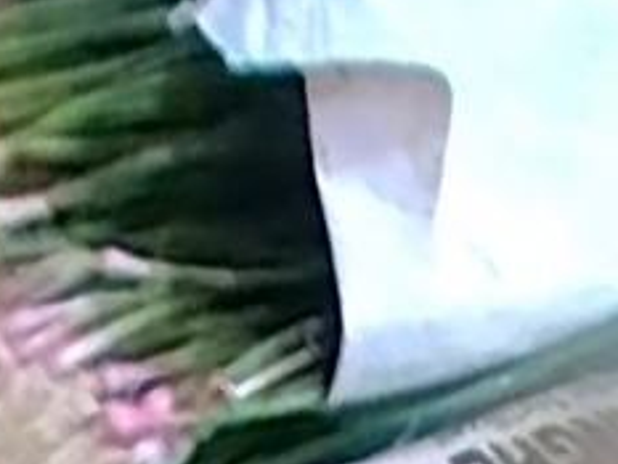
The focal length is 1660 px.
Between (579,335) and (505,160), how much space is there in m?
0.09

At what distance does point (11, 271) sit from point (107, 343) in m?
0.05

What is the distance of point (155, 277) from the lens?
670 mm

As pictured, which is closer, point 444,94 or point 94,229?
point 444,94

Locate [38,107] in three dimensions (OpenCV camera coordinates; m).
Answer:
(-0.112, -0.052, 0.700)

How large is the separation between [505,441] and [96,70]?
0.24 meters

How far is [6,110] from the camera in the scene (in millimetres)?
690

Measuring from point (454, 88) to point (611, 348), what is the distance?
13.7cm

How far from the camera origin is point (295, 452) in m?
0.65

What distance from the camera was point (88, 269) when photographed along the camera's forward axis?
675mm

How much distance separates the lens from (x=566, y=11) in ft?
2.26

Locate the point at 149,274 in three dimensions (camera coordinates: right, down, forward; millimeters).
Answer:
(-63, 17, 667)

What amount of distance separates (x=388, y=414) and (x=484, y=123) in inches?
4.77

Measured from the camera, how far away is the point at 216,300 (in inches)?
27.05

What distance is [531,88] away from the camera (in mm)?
646

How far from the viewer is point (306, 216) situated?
2.128 ft

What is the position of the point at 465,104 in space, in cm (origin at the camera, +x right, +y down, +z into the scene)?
(5.9, -4.8, 62.6)

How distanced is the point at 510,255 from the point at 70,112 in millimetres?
192

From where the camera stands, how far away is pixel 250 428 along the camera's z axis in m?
0.63
